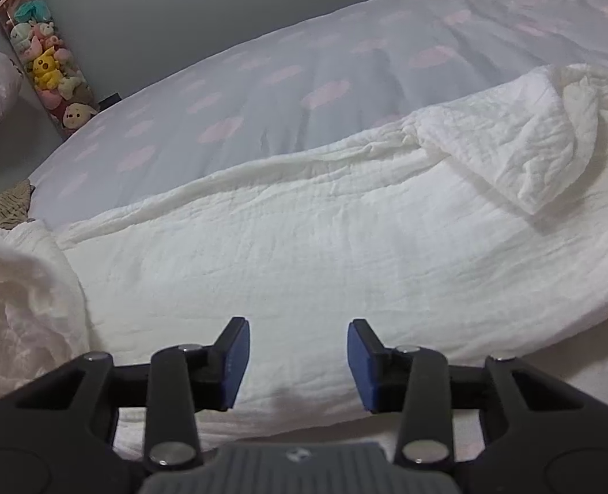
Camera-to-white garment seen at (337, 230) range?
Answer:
It's about 28.7 cm away.
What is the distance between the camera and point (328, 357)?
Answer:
17.9 cm or so.
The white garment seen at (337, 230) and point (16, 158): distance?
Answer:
Straight line: 196.2 cm.
